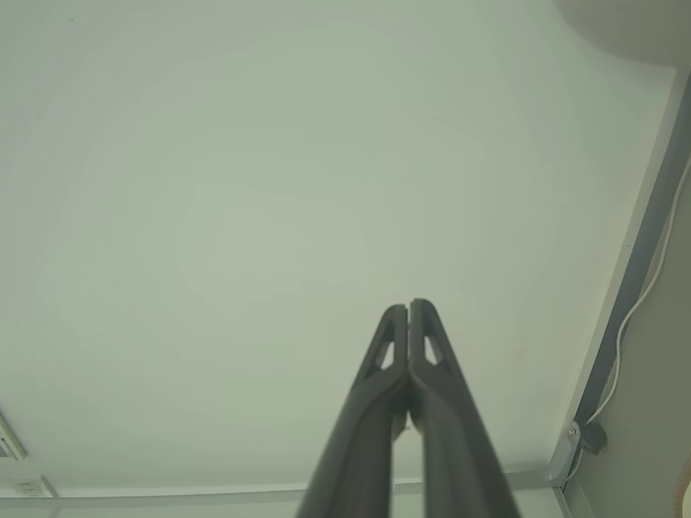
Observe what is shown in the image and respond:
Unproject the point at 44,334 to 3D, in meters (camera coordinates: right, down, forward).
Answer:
(-0.513, 0.131, 0.763)

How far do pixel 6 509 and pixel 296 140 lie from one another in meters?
1.026

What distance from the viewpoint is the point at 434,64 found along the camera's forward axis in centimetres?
57.5

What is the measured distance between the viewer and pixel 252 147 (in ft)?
2.072

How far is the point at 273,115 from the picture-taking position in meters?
0.612

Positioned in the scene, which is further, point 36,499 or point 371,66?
point 36,499

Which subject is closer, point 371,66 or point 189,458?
point 371,66

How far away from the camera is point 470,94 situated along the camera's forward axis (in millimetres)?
588

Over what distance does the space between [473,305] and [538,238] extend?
0.167m

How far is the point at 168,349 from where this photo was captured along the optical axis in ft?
2.558

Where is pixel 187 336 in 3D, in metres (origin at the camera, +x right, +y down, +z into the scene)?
(-0.278, 0.139, 0.768)

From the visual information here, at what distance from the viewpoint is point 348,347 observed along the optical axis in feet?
2.542

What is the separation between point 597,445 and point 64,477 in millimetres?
1151

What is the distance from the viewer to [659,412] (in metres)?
0.641

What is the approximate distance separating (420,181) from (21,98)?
554 mm

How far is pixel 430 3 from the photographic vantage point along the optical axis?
1.791ft

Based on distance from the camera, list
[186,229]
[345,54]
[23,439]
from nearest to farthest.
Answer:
1. [345,54]
2. [186,229]
3. [23,439]

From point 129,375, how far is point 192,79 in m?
0.538

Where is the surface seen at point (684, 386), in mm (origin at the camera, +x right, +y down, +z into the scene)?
(553, 208, 581)

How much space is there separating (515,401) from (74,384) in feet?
2.821

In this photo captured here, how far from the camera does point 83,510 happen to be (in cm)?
92.7

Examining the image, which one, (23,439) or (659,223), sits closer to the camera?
(659,223)

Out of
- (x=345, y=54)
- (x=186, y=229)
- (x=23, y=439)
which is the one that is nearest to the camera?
(x=345, y=54)
